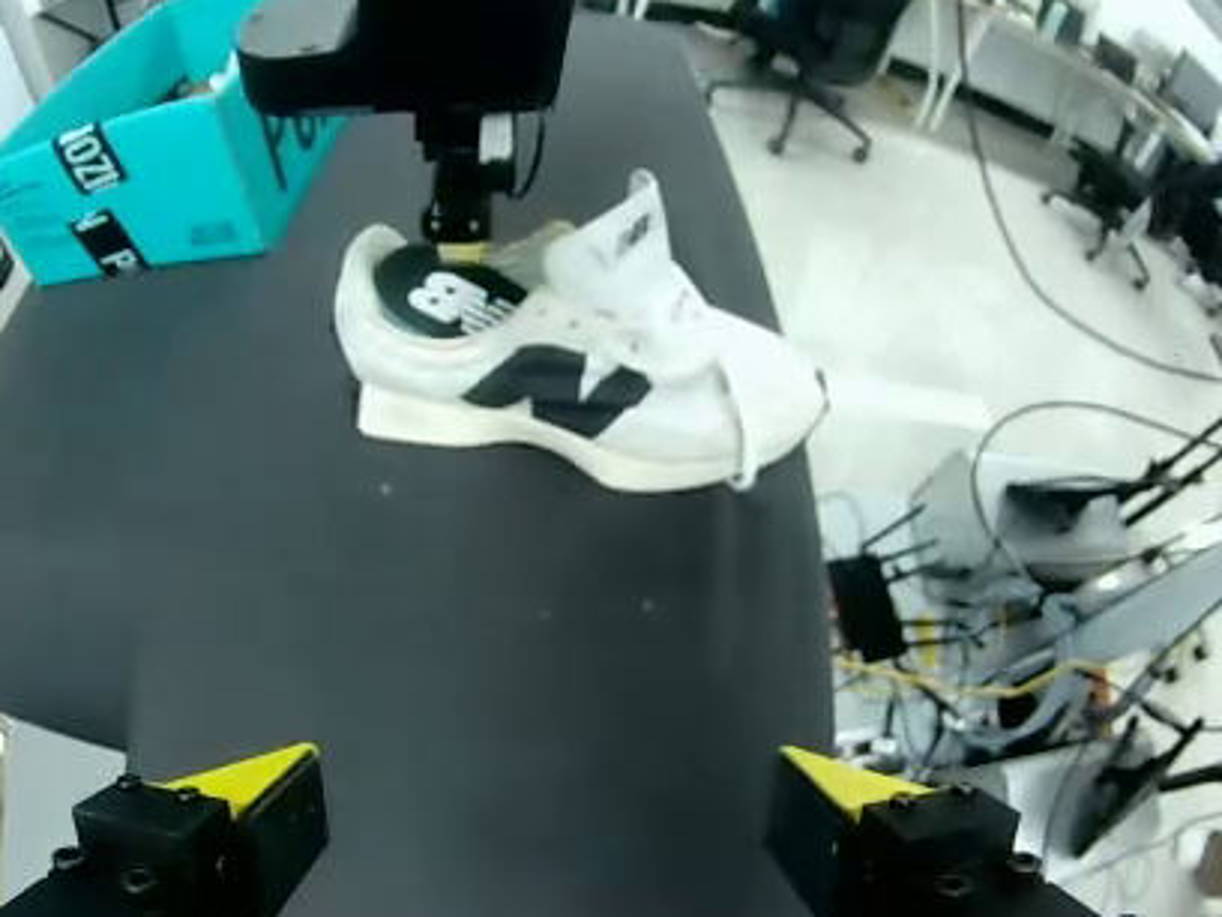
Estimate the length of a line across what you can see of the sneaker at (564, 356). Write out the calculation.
Actual size ≈ 22.7 cm
Edge pixels: (360, 399), (738, 320)
Size in the image = sqrt((738 - 360)^2 + (399 - 320)^2) = 386 px
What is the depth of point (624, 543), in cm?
35.5
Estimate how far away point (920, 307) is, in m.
1.573
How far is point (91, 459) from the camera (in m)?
0.365
